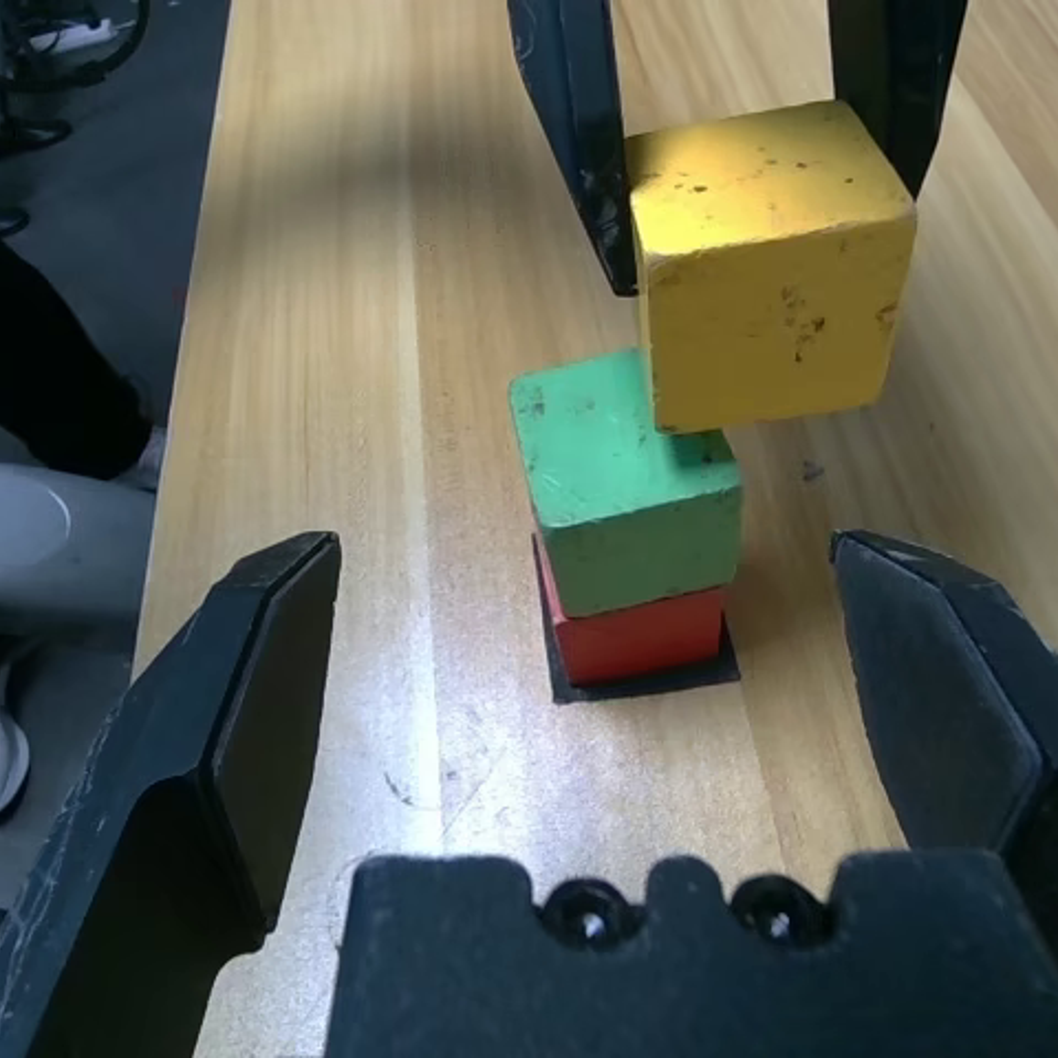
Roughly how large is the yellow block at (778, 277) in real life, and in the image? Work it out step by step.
True size ~ 5.2 cm
Edges: (754, 115), (800, 415)
Apparent size = sqrt((800 - 754)**2 + (415 - 115)**2) = 304 px
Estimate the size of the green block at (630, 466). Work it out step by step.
True size ~ 5.4 cm
Edges: (603, 357), (663, 597)
Apparent size = sqrt((663 - 603)**2 + (597 - 357)**2) = 247 px
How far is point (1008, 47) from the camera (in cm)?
33.6
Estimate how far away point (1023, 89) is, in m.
0.322
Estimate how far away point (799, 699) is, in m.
0.213
